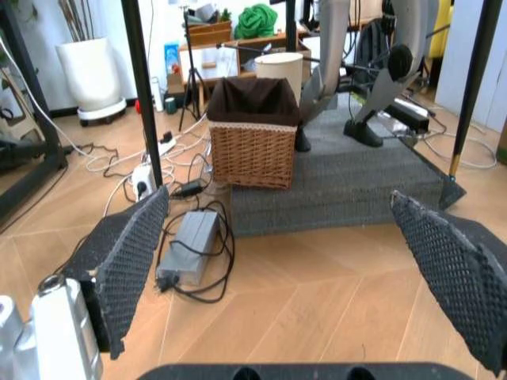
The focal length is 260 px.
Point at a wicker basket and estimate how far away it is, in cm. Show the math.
Location: (252, 153)
Edges: (212, 151), (293, 157)
Apparent size = sqrt((293 - 212)^2 + (157 - 151)^2) = 81 px
Actual size: about 29.1 cm
Distance = focal length * actual size / apparent size = 260 * 29.1 / 81 = 93.4 cm
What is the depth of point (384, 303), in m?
0.72
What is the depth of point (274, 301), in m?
0.77
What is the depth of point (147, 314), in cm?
76.9
